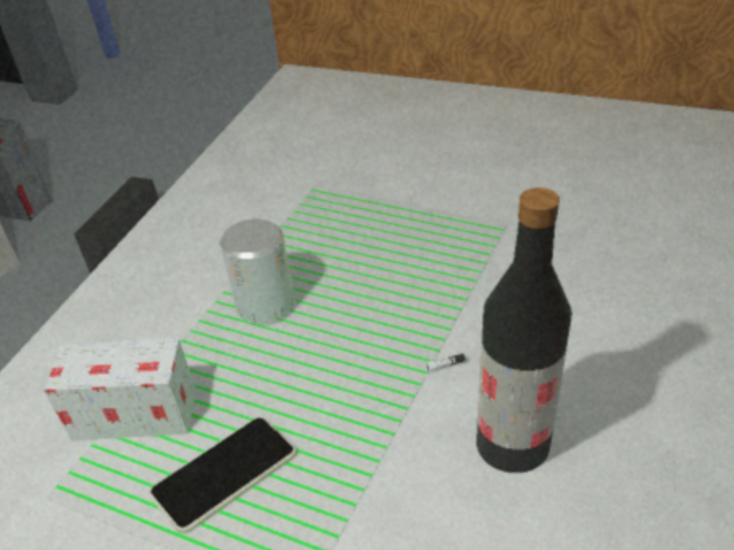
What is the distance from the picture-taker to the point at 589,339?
89.4 centimetres

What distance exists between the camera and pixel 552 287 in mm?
630

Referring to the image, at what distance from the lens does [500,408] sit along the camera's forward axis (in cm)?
70.3

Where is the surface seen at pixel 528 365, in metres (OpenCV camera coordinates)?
(0.138, 0.077, 0.656)

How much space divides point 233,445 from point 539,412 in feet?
1.043

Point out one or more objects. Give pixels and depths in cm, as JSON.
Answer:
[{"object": "can", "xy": [258, 270], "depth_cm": 89.1}, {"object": "bottle", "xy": [523, 345], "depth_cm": 64.3}, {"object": "phone", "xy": [221, 475], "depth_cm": 76.7}, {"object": "box", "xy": [121, 389], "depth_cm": 77.5}]

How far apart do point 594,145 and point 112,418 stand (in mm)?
819

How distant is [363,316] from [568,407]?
10.66 inches

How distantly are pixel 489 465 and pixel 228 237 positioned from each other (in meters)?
0.393

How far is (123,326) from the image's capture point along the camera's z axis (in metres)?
0.965

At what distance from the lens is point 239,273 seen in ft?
2.939

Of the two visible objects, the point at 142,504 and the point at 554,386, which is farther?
the point at 142,504

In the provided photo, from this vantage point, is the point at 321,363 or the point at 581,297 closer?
the point at 321,363

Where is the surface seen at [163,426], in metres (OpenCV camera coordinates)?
(-0.216, 0.161, 0.813)

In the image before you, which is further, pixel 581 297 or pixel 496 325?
pixel 581 297

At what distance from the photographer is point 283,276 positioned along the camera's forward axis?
0.919 m

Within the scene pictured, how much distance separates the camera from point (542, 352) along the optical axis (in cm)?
64.8

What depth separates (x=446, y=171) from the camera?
1186mm
